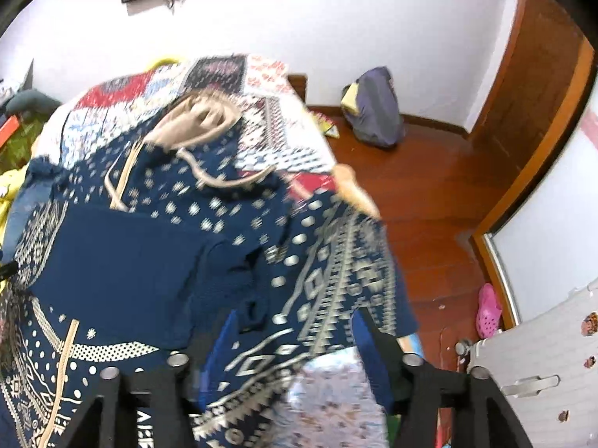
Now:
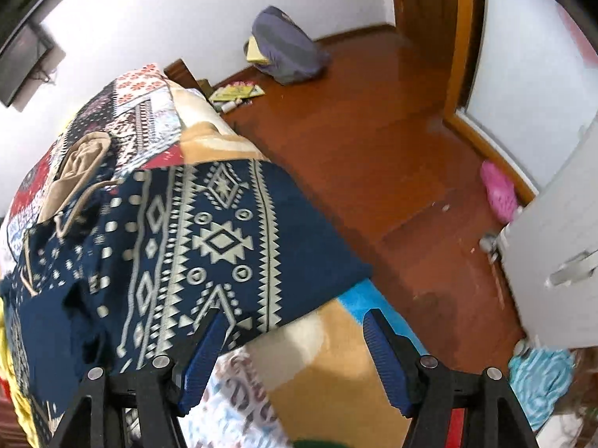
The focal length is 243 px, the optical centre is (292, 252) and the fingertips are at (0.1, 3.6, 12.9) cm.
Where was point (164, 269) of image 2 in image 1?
[333, 274]
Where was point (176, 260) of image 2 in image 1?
[341, 272]
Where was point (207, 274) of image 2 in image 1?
[362, 290]
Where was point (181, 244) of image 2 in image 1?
[346, 263]
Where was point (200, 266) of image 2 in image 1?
[358, 283]
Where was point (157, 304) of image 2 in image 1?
[325, 296]
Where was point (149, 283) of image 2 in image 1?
[320, 278]
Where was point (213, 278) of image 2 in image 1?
[365, 295]
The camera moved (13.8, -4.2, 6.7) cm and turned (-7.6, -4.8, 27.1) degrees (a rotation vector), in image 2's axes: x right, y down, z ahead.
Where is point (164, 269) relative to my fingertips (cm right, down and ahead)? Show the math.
Match in image 1: (333, 274)
Lens distortion: significant, but it mostly cancels in the depth
Without the rotation = (333, 274) rotated by (7.6, 4.8, -27.1) degrees = (352, 217)
Disparity in x = 352 - 164 = 188 px
Pixels from centre = 352 - 292 = 60 px
Depth = (focal length × move right - pixels from centre × move ahead) / disparity = (243 × 13.8 - 60 × 6.7) / 188 = (3353.4 - 402) / 188 = 2951.4 / 188 = 15.7 cm
Right of the camera ≈ -9.1 cm
Down from the camera ≈ 1.2 cm
Offset = (right, down, depth) - fingertips = (-9.1, 1.2, 15.7) - (0.1, 3.6, 12.9) = (-9.2, -2.4, 2.8) cm
Would the fingertips close on that exact spot? no
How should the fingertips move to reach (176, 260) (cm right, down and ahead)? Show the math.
Match in image 1: (341, 272)
Lens distortion: small
Without the rotation = (341, 272) rotated by (7.6, 4.8, -27.1) degrees = (358, 211)
Disparity in x = 358 - 176 = 182 px
Pixels from centre = 358 - 292 = 66 px
Depth = (focal length × move right - pixels from centre × move ahead) / disparity = (243 × 13.8 - 66 × 6.7) / 182 = (3353.4 - 442.2) / 182 = 2911.2 / 182 = 16.0 cm
Right of the camera ≈ -8.3 cm
Down from the camera ≈ 0.5 cm
Offset = (right, down, depth) - fingertips = (-8.3, 0.5, 16.0) - (0.1, 3.6, 12.9) = (-8.4, -3.1, 3.1) cm
Would the fingertips close on that exact spot? no
